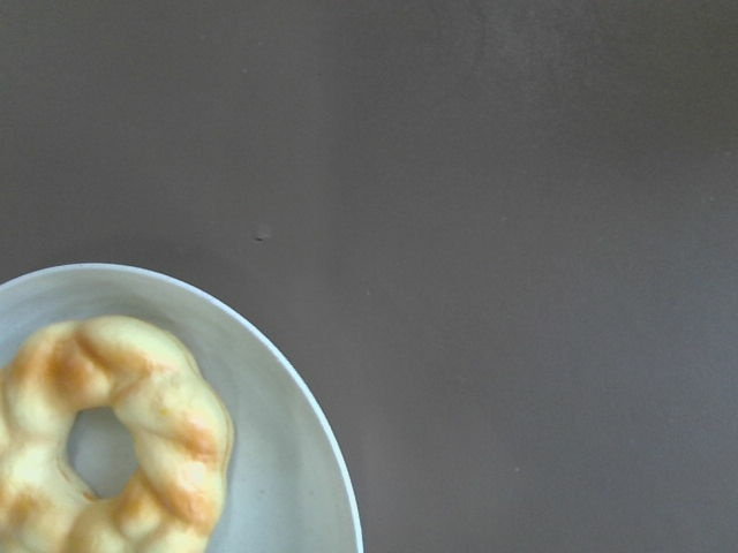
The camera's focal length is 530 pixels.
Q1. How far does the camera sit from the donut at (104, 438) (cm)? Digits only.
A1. 21.2

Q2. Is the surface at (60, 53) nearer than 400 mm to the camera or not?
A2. Yes

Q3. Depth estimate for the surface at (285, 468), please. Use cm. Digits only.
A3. 19.5

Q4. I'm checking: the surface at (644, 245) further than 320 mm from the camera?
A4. No

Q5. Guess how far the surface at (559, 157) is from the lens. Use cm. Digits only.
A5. 18.8

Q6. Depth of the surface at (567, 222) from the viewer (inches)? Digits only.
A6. 7.4

